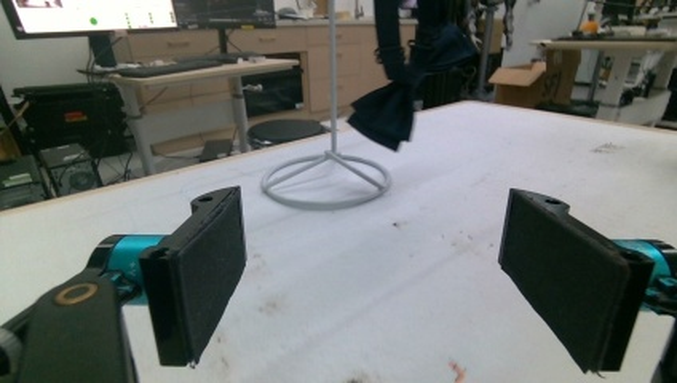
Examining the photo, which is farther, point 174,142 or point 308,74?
point 308,74

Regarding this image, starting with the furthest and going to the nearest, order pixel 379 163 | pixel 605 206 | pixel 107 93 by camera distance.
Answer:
pixel 107 93
pixel 379 163
pixel 605 206

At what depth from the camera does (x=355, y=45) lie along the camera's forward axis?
3.046 metres

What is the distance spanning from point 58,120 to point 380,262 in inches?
103.77

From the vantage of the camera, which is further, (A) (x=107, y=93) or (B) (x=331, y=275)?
(A) (x=107, y=93)

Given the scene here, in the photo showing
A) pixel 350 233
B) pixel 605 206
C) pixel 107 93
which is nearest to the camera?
pixel 350 233

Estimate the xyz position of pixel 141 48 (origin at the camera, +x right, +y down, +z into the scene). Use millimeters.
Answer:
(-1205, -873, 2100)

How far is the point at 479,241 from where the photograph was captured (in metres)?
0.265

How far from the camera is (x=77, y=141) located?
7.324 ft

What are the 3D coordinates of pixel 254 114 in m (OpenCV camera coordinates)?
(-0.655, -0.604, 2.703)

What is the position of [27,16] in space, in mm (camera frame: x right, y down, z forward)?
(-1074, -605, 1194)

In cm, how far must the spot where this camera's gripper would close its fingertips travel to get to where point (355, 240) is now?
16.1

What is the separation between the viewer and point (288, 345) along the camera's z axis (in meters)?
0.182

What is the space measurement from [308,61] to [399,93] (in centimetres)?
270.8

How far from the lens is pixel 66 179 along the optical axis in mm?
1345

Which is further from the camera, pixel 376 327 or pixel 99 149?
pixel 99 149

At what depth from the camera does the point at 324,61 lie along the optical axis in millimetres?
2917

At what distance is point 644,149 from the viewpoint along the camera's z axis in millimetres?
449

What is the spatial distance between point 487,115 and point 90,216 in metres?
0.606

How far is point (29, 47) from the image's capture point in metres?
2.215

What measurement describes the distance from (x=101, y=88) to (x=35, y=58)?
521 mm

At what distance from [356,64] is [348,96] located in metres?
0.288

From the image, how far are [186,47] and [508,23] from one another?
2.987 m

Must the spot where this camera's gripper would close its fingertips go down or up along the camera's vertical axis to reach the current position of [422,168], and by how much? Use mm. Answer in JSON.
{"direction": "up", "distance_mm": 34}

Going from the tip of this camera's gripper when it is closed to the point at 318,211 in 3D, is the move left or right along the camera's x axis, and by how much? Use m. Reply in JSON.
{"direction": "left", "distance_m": 0.028}

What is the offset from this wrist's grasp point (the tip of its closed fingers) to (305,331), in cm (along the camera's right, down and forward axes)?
(-2.8, 7.0, 7.7)

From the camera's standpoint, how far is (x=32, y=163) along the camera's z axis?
4.146 feet
